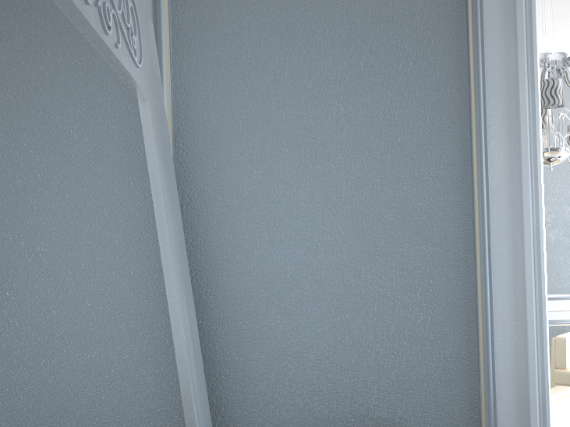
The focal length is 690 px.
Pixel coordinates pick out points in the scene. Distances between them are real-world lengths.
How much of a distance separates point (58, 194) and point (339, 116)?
113 centimetres

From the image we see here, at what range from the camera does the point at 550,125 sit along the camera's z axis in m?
3.82

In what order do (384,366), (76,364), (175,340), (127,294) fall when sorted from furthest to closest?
(384,366) > (175,340) > (127,294) > (76,364)

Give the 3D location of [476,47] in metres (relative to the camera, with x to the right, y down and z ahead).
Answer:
(0.47, -0.41, 1.74)

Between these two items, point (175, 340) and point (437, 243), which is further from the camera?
point (437, 243)

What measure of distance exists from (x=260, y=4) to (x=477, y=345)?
3.30ft

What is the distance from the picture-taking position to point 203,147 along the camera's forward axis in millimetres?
1716

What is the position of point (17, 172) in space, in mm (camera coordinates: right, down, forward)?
(-226, -35, 576)

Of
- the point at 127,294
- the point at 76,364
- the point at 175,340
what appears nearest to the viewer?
the point at 76,364

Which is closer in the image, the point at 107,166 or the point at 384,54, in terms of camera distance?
the point at 107,166

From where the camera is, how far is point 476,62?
174cm

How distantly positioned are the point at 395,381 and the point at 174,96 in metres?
0.90

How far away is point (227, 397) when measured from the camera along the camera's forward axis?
5.57 feet

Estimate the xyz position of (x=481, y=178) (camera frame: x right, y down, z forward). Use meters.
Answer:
(0.48, -0.09, 1.72)

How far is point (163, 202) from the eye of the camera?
4.60 ft

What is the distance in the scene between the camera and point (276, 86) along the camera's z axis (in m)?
1.73

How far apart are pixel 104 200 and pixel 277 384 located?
94 cm

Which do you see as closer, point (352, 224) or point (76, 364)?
point (76, 364)

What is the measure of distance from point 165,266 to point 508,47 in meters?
1.02

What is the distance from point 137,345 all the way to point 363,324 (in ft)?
2.80

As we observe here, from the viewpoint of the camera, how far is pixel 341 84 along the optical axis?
68.3 inches

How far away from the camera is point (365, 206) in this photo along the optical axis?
5.66 ft

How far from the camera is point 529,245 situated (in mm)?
1727
